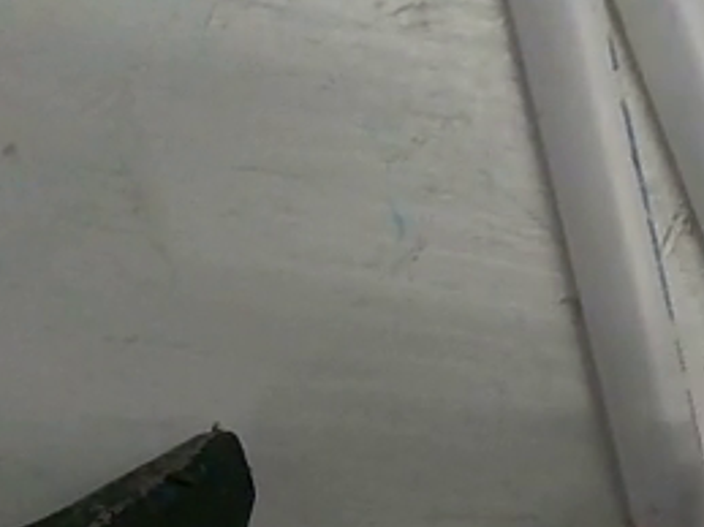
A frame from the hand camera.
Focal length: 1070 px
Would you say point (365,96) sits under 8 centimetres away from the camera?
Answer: nope
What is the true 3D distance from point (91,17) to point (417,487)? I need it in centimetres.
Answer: 7.9 centimetres
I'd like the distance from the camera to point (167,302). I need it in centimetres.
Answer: 15.5 centimetres
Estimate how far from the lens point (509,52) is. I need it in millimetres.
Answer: 152 millimetres
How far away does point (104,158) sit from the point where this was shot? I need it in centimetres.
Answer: 15.2 centimetres
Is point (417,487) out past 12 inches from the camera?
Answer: nope
